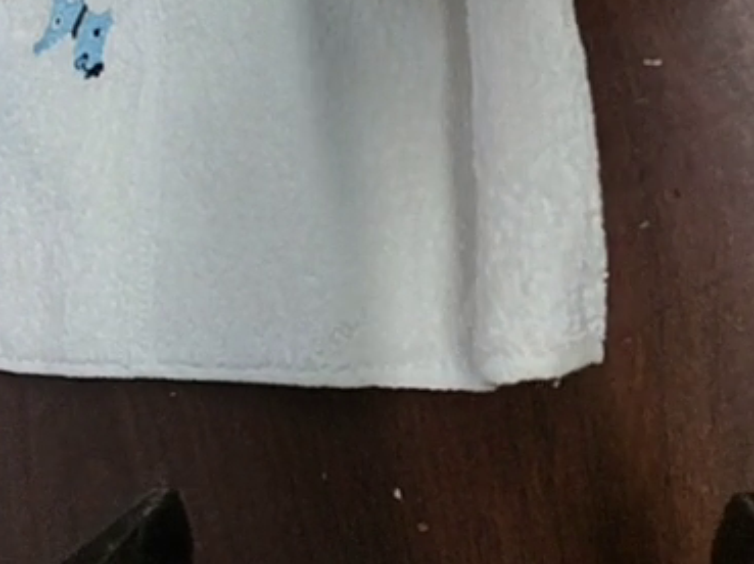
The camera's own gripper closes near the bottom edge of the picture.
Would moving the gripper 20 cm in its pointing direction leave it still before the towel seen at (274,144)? no
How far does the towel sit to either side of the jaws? left: 4.6 cm
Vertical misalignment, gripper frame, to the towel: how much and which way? up: 2.5 cm
